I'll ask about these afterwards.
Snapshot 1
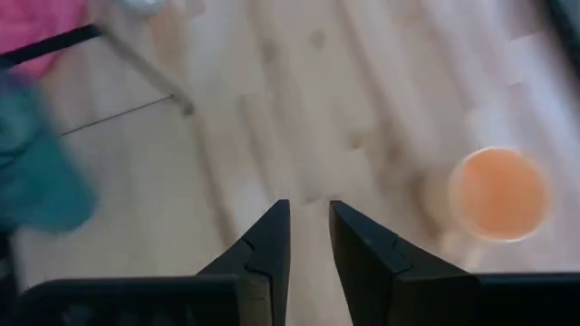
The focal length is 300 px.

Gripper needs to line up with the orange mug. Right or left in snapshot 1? right
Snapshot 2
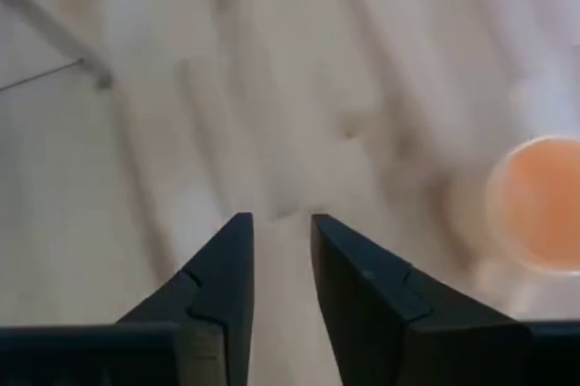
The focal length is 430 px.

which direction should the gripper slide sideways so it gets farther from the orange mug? left
